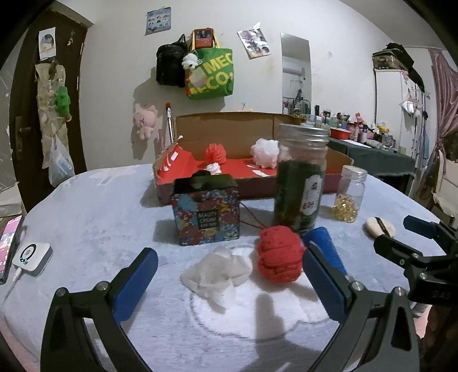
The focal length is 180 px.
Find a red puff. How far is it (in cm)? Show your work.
Pixel: (215, 152)
Endpoints: (204, 154), (226, 154)
Apparent size = 226 − 204 = 22 px
Actual size ≈ 5.3 cm
Distance from the camera = focal length × actual size ÷ apparent size = 180 × 5.3 ÷ 22 = 43.4 cm
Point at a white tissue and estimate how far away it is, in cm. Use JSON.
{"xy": [213, 278], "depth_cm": 13.4}
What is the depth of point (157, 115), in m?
1.142
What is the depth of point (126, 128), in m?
1.138
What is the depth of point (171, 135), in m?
1.134
